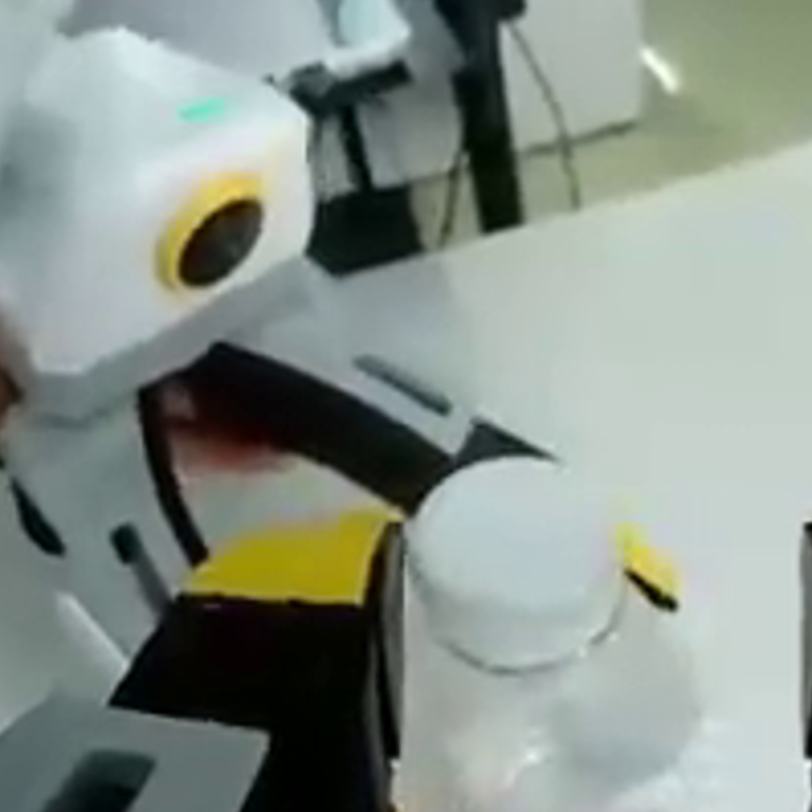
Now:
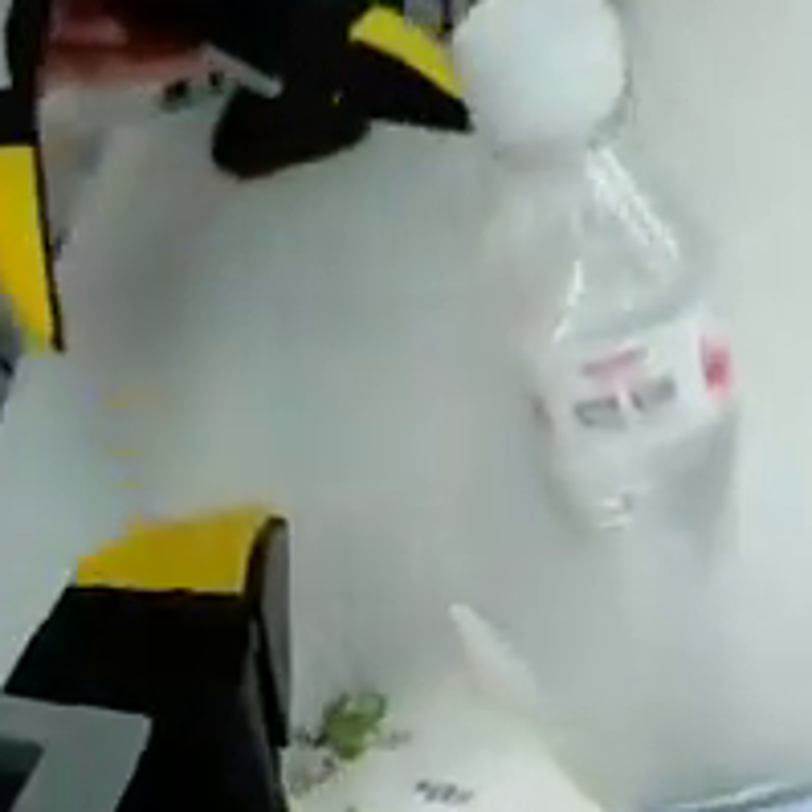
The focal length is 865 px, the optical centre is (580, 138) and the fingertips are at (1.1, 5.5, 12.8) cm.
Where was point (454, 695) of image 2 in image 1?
out of view
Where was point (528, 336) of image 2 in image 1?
[502, 809]
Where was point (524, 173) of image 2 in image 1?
[510, 683]
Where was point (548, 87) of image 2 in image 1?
[533, 619]
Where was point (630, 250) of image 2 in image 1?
[617, 742]
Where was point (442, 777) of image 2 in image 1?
out of view
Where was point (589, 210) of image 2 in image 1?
[569, 708]
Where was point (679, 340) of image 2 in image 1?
[664, 787]
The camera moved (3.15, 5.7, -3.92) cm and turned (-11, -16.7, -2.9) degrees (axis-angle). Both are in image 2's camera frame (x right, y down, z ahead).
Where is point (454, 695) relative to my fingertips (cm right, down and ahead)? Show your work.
In image 1: out of view, so can't triangulate
Depth ~ 18.8 cm
Right of the camera ~ -3.2 cm
Down from the camera ~ 14.4 cm
From the fingertips = (right, down, depth) - fingertips = (-3.2, 14.4, 18.8) - (1.1, 5.5, 12.8) = (-4.3, 8.9, 6.0) cm
Would closing now pinch that exact spot? no
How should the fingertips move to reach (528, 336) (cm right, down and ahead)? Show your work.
In image 1: (502, 809)
Lens distortion: too large to triangulate
Depth ~ 18.8 cm
Right of the camera = (x - centre x) * depth / focal length = (528 - 580) * 18.8 / 865 = -1.1 cm
Down from the camera = (y - centre y) * depth / focal length = (336 - 138) * 18.8 / 865 = 4.3 cm
From the fingertips = (right, down, depth) - fingertips = (-1.1, 4.3, 18.8) - (1.1, 5.5, 12.8) = (-2.2, -1.2, 6.0) cm
Would closing now pinch that exact spot? no
